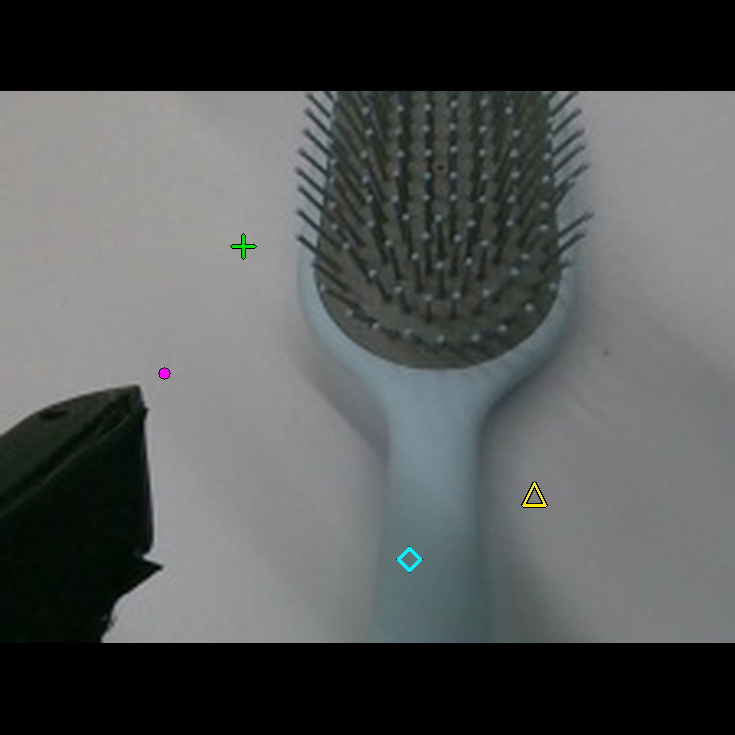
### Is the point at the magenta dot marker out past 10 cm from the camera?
yes

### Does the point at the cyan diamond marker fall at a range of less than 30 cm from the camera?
yes

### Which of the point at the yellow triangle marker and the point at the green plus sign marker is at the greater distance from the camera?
Probably the point at the green plus sign marker.

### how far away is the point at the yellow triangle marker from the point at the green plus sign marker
The distance is about 10.6 cm.

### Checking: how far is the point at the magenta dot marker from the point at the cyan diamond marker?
I get 8.4 cm.

